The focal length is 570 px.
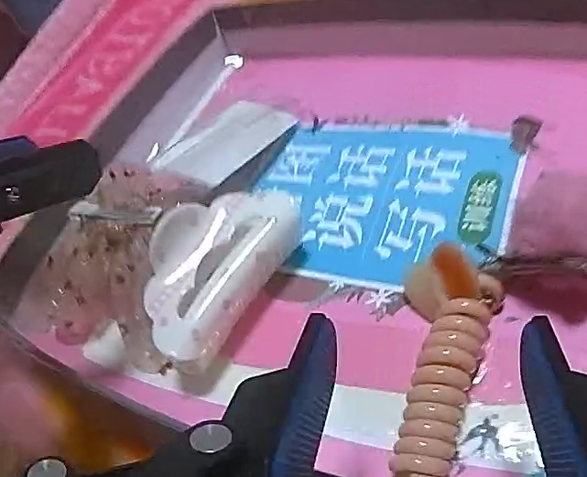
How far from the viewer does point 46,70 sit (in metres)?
0.46

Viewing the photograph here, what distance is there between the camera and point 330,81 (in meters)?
0.30

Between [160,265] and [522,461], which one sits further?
[160,265]

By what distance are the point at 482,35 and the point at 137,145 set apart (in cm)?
19.3

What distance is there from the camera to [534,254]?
0.16 meters

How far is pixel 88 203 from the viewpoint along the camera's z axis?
251mm

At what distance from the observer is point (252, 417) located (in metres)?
0.09

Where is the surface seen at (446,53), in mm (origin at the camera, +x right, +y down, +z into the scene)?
(78, -97, 276)

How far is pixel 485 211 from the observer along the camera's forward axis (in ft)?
0.67

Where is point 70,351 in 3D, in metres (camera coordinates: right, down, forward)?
(-0.104, 0.051, 0.239)

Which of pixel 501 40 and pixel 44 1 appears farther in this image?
pixel 44 1

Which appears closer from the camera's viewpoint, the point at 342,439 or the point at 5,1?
the point at 342,439

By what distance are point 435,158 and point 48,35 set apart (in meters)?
0.40

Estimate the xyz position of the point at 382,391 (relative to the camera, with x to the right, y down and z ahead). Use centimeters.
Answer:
(2.8, 5.1, 17.9)

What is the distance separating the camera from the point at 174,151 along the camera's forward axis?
0.891 ft

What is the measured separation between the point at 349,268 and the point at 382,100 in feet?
0.34

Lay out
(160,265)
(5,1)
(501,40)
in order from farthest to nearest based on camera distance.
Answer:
(5,1) → (501,40) → (160,265)

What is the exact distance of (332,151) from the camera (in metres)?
0.26

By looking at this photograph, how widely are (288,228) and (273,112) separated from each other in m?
0.09

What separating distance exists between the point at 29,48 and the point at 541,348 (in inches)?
19.86

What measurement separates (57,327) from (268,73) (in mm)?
187

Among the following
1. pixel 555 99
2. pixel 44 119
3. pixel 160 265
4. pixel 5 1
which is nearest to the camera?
pixel 160 265

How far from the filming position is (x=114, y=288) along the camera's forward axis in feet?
0.73
